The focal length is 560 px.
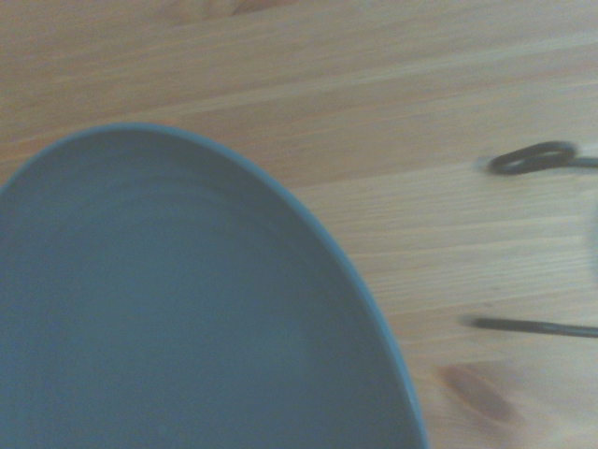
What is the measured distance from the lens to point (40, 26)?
0.30m

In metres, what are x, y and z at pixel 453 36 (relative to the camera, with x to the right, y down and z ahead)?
(0.072, -0.088, 0.259)

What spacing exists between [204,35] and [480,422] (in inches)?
8.75

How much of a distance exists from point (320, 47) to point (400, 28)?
0.04 metres

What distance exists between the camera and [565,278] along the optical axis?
0.804 feet

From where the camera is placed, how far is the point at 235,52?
0.910 ft

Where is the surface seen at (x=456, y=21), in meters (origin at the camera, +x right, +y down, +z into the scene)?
(0.073, -0.096, 0.260)

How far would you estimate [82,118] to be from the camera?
29.0cm

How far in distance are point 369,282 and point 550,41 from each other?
13.3 cm

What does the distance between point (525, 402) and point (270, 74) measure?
18.8 centimetres

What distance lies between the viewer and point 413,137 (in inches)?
10.18

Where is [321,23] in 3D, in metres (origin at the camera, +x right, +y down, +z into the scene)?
(0.012, -0.099, 0.271)

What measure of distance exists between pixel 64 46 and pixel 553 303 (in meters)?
0.27

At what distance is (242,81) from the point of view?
0.28m

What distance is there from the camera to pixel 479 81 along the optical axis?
0.25 metres

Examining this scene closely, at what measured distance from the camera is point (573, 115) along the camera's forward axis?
0.25m

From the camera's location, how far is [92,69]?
292mm

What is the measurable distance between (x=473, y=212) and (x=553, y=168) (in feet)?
0.13
